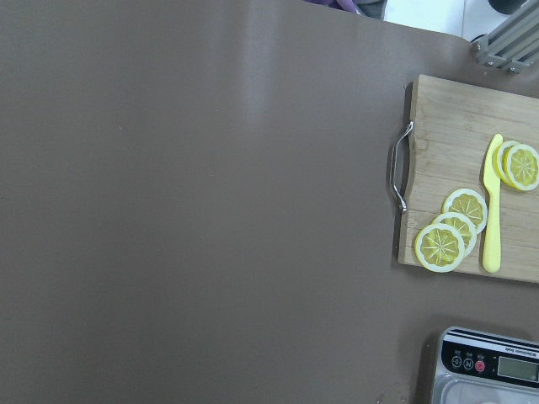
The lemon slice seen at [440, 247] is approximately 6.0 centimeters in width.
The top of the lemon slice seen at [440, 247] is 2.6 centimeters above the table.
